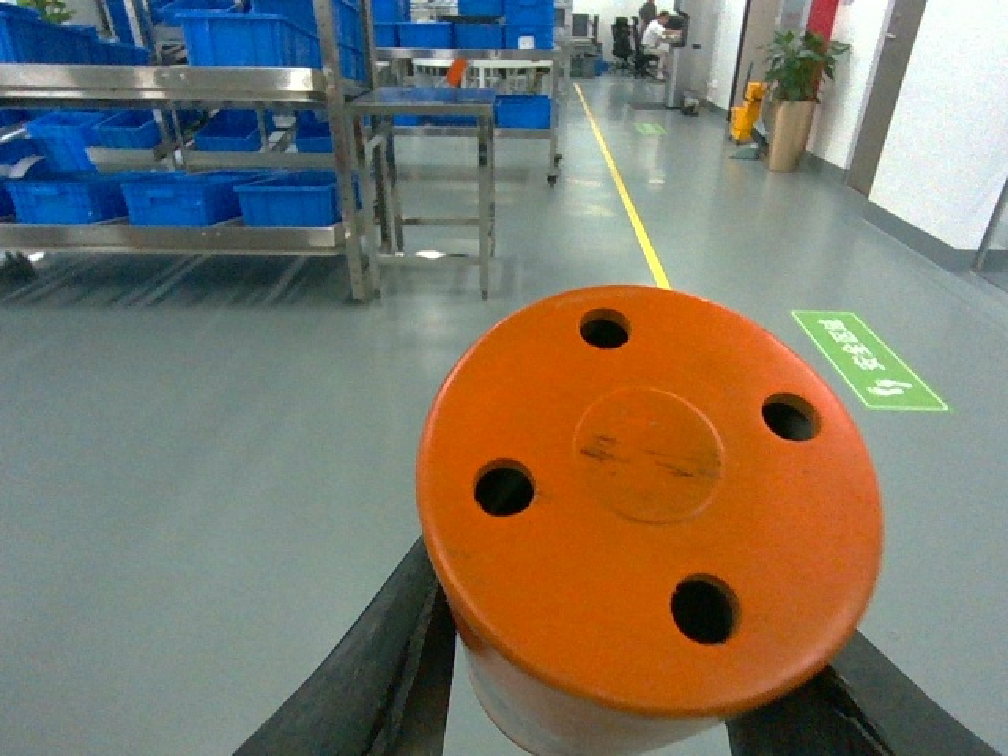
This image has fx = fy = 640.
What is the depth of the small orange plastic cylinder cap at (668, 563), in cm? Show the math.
Actual span ≈ 4.7 cm
Edge pixels: (578, 292), (721, 720)
Span in the image = √((721 - 578)² + (720 - 292)²) = 451 px
Depth = focal length × actual span / span in the image = 640 × 4.7 / 451 = 6.7 cm
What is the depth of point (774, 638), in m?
0.063
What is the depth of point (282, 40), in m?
1.991
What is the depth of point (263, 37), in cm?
196.8
